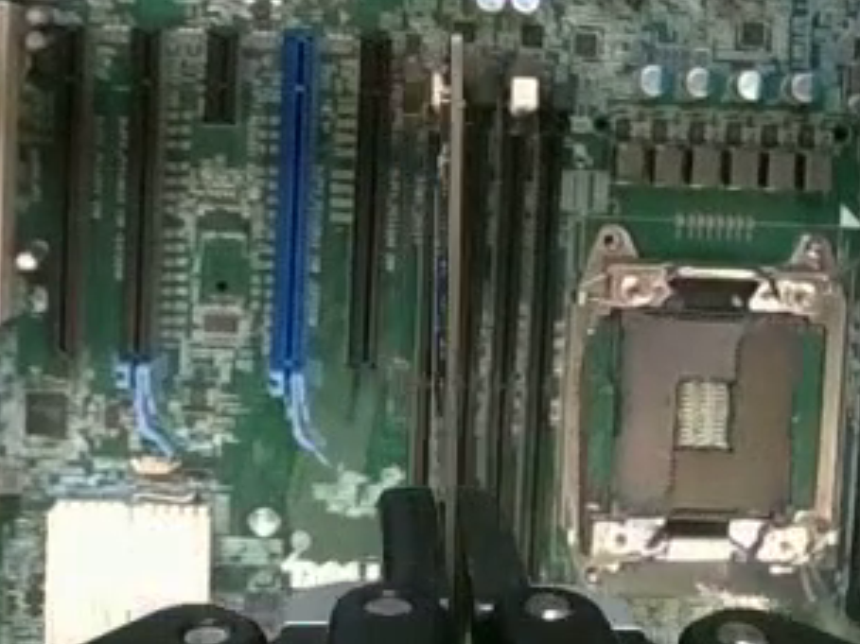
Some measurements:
Question: How far back from the lens is the bare CPU socket?
Answer: 31.0 centimeters.

Question: Give your best guess for how wide the bare CPU socket is.
Answer: 7.8 centimeters.

